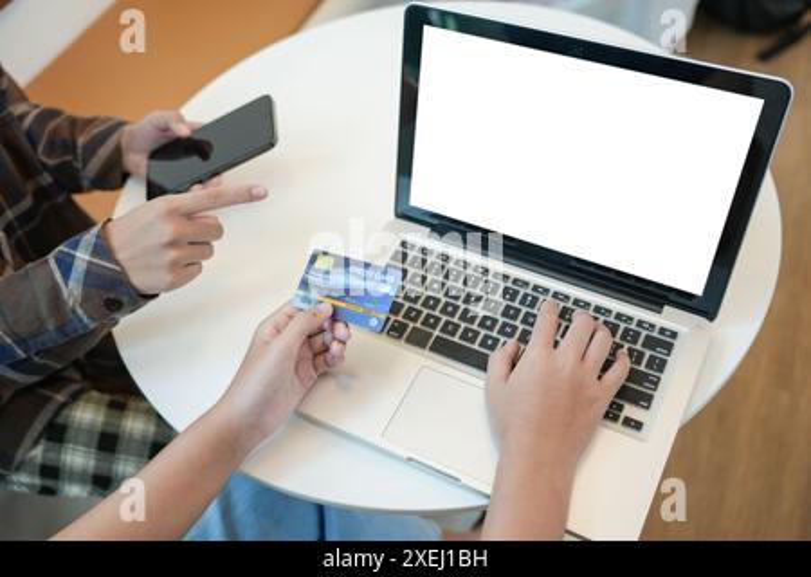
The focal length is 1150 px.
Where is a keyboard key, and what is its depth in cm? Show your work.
Location: (460, 352)
Edge pixels: (431, 343), (485, 363)
Apparent size = sqrt((485 - 431)^2 + (363 - 343)^2) = 58 px
Actual size: about 4.9 cm
Depth = focal length * actual size / apparent size = 1150 * 4.9 / 58 = 97.2 cm
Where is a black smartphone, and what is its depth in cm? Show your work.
Location: (213, 148)
Edge pixels: (146, 184), (274, 114)
Apparent size = sqrt((274 - 146)^2 + (184 - 114)^2) = 146 px
Actual size: about 14.6 cm
Depth = focal length * actual size / apparent size = 1150 * 14.6 / 146 = 115.0 cm
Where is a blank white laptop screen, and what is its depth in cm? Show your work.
Location: (577, 154)
Edge pixels: (419, 107), (732, 197)
Apparent size = sqrt((732 - 419)^2 + (197 - 107)^2) = 326 px
Actual size: about 27.4 cm
Depth = focal length * actual size / apparent size = 1150 * 27.4 / 326 = 96.7 cm
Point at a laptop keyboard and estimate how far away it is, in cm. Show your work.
Location: (510, 312)
Edge pixels: (391, 262), (662, 374)
Apparent size = sqrt((662 - 391)^2 + (374 - 262)^2) = 293 px
Actual size: about 25.6 cm
Depth = focal length * actual size / apparent size = 1150 * 25.6 / 293 = 100.5 cm
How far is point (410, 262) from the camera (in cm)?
104.9
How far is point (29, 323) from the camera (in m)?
0.987
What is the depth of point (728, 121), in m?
0.884
